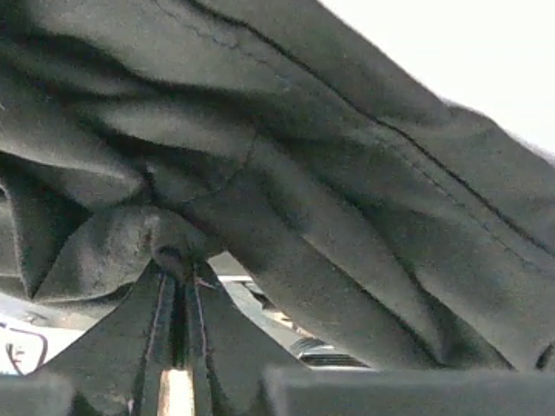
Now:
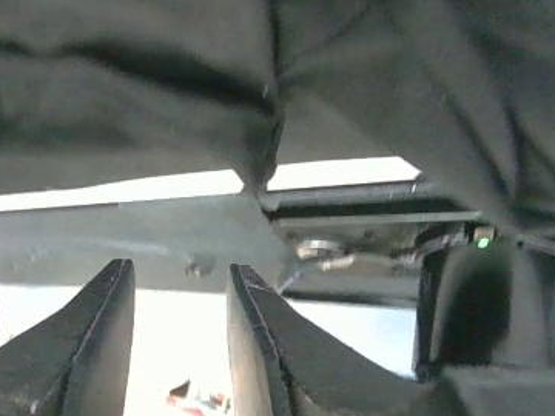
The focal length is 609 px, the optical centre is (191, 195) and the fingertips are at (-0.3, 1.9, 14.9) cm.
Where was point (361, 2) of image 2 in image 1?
[224, 171]
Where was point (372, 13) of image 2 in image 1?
[235, 180]
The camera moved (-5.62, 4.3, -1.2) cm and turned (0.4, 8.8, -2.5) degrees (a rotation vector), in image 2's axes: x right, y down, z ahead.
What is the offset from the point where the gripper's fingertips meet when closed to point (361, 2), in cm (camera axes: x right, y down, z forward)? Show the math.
In image 1: (224, 171)
Lens distortion: small
With the camera's turn undone = (224, 171) rotated by (-0.4, -8.8, 2.5) degrees = (131, 175)
Disparity in x = 131 - 361 = -230 px
Pixels from centre = 131 - 191 = -60 px
Depth = (focal length * move right - pixels from centre * move ahead) / disparity = (609 * (-5.62) - (-60) * (-1.2)) / (-230) = (-3422.58 - 72) / (-230) = -3494.58 / (-230) = 15.2 cm
Right of the camera = (x - centre x) * depth / focal length = (361 - 191) * 15.2 / 609 = 4.2 cm
Down from the camera = (y - centre y) * depth / focal length = (2 - 195) * 15.2 / 609 = -4.8 cm
From the fingertips = (right, down, depth) - fingertips = (4.2, -4.8, 15.2) - (-0.3, 1.9, 14.9) = (4.5, -6.7, 0.3) cm
Between the fingers? no
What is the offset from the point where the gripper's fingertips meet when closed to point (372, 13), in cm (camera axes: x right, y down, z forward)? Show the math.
In image 1: (235, 180)
Lens distortion: small
With the camera's turn undone = (235, 180) rotated by (-0.4, -8.8, 2.5) degrees = (142, 184)
Disparity in x = 142 - 372 = -230 px
Pixels from centre = 142 - 191 = -49 px
Depth = (focal length * move right - pixels from centre * move ahead) / disparity = (609 * (-5.62) - (-49) * (-1.2)) / (-230) = (-3422.58 - 58.8) / (-230) = -3481.38 / (-230) = 15.1 cm
Right of the camera = (x - centre x) * depth / focal length = (372 - 191) * 15.1 / 609 = 4.5 cm
Down from the camera = (y - centre y) * depth / focal length = (13 - 195) * 15.1 / 609 = -4.5 cm
From the fingertips = (right, down, depth) - fingertips = (4.5, -4.5, 15.1) - (-0.3, 1.9, 14.9) = (4.8, -6.4, 0.2) cm
Between the fingers? no
